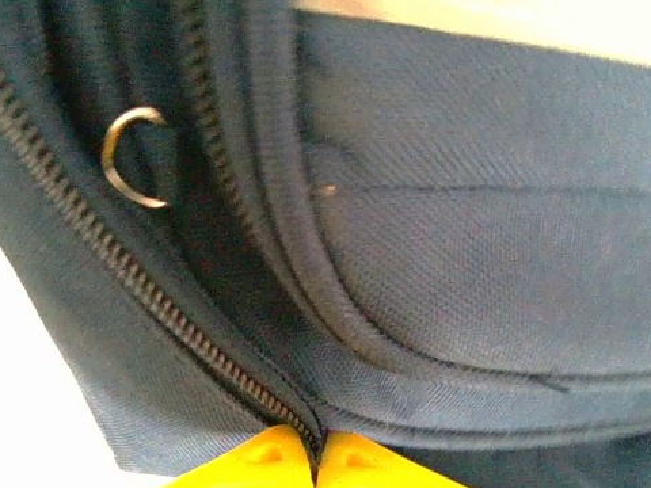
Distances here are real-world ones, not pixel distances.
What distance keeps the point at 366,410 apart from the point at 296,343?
0.020 m

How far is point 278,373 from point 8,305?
0.298 feet

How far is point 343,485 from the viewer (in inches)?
2.72

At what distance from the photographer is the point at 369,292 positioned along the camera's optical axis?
3.40 inches

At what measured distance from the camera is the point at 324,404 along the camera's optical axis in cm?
9.9

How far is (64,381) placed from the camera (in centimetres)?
15.9

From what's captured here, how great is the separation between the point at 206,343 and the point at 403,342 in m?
0.033

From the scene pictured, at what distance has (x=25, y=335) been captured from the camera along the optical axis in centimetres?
14.7

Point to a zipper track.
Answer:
[130,273]

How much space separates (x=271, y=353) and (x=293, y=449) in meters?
0.020

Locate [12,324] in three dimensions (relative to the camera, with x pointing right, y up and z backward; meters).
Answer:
(-0.087, -0.022, -0.145)

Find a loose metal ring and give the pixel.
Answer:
(141,157)

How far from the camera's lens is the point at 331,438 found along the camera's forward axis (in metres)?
0.085

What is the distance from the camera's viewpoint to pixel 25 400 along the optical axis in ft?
0.508

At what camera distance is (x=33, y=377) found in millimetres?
154

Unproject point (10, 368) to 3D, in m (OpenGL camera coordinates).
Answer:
(-0.091, -0.036, -0.149)
